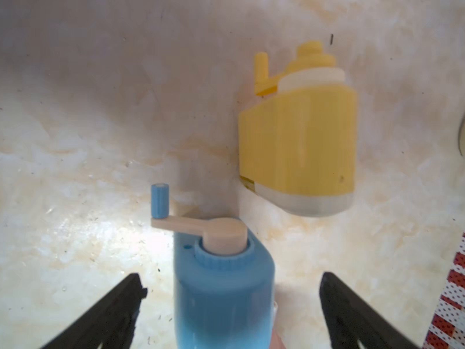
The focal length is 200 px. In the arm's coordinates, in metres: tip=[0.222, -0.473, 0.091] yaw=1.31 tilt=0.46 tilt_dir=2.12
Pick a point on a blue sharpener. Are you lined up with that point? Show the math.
Blue sharpener: pixel (223, 290)
Going straight down, the gripper lands at: (229, 283)
Error right in the image ≈ -0.005 m
Error up in the image ≈ 0.002 m
Image right, in the arm's axes = (cos(yaw), sin(yaw)) = (cos(1.31), sin(1.31)) = (0.258, 0.966)
Image up, in the arm's axes = (-sin(yaw), cos(yaw)) = (-0.966, 0.258)
Move = error right · image right + error up · image up = -0.005 · (0.258, 0.966) + 0.002 · (-0.966, 0.258) = (-0.003, -0.004) m
New position = tip + move = (0.222, -0.473) + (-0.003, -0.004) = (0.219, -0.477) m
Length of the move = √((-0.003)² + (-0.004)²) = 0.005 m
Lined up (within 0.02 m)? 0.005 < 0.02, so yes
